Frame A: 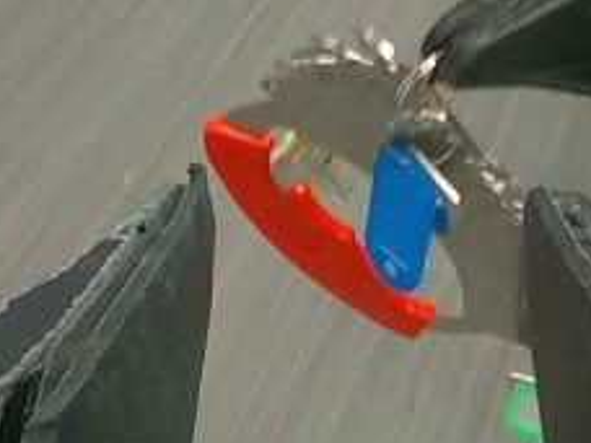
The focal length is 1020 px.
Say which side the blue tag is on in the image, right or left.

right

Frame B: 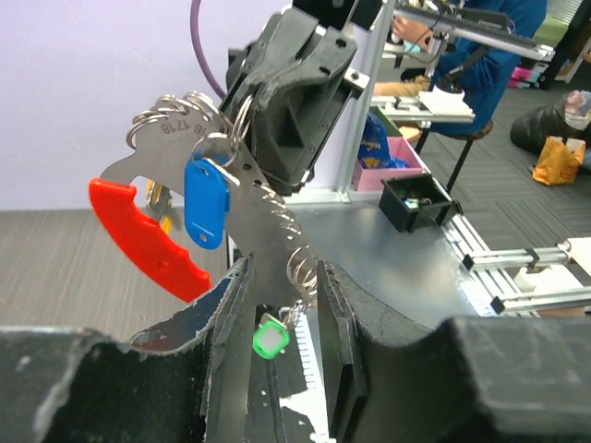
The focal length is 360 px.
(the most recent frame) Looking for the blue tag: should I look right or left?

left

